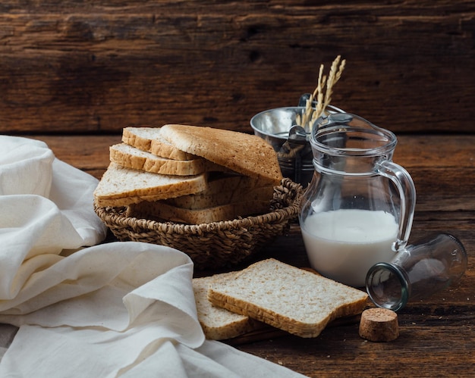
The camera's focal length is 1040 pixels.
(1) What's the actual width across the cork stopper @ (379, 325)?
Options: 2.9 inches | 1.4 inches | 0.7 inches
Solution: 1.4 inches
(2) Does the width of the metal tin cup @ (288, 139) exceed 6 inches?
Options: No | Yes
Solution: No
(3) Work out how long the slice of bread @ (287, 298) is.
Options: 9.3 inches | 5.7 inches | 14.9 inches | 3.6 inches
Solution: 5.7 inches
(4) For a two-finger grasp, how wide is the glass pitcher @ (355, 199)?
Options: 12.6 inches | 4.5 inches | 7.5 inches
Solution: 4.5 inches
